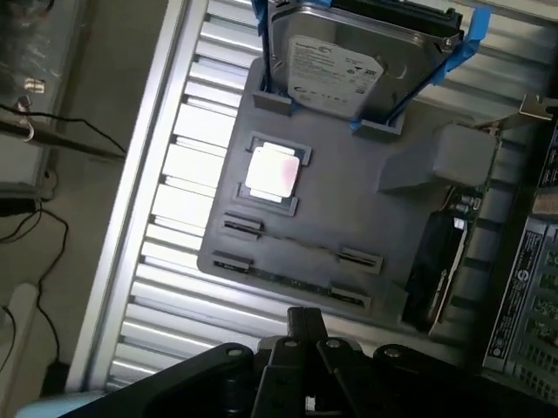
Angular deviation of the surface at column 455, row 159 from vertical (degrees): 85
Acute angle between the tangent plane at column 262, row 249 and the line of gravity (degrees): 89
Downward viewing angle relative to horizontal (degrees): 89
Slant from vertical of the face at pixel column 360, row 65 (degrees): 3
